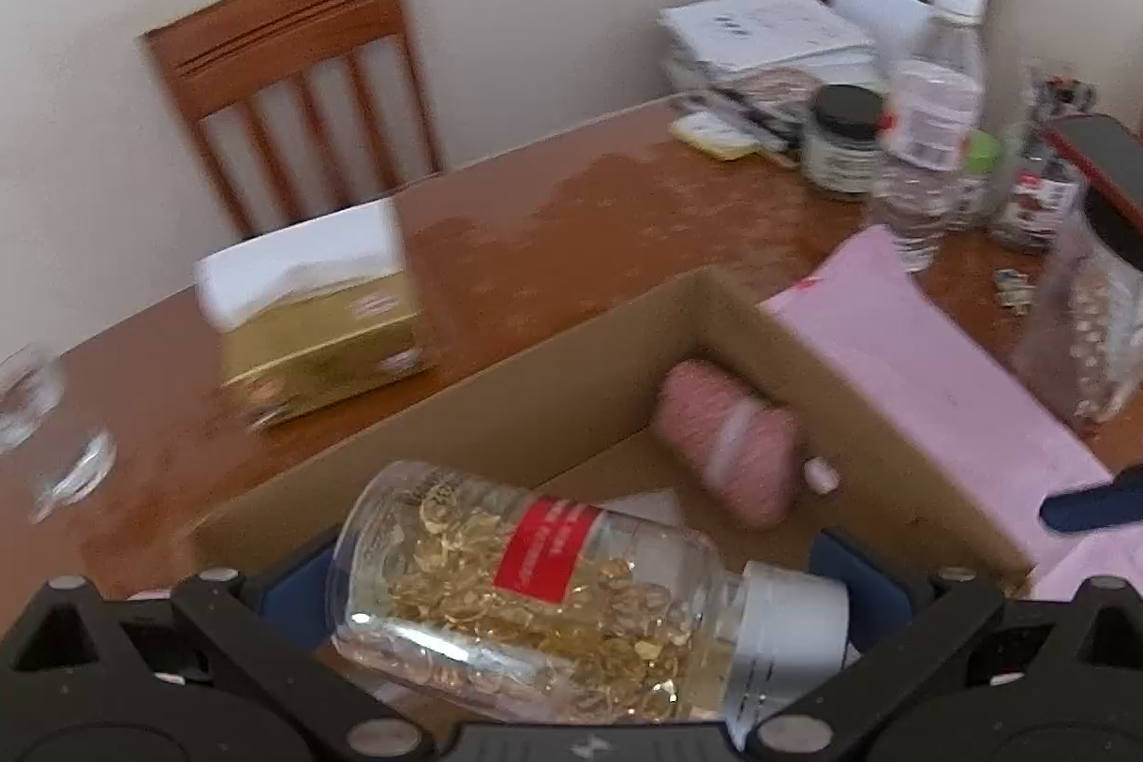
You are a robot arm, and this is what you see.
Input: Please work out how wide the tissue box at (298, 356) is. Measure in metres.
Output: 0.070 metres or so.
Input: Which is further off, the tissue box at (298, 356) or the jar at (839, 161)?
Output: That's the jar.
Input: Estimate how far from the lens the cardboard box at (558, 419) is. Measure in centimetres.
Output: 35.5 centimetres.
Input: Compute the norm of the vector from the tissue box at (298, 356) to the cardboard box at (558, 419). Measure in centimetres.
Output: I'd say 17.4 centimetres.
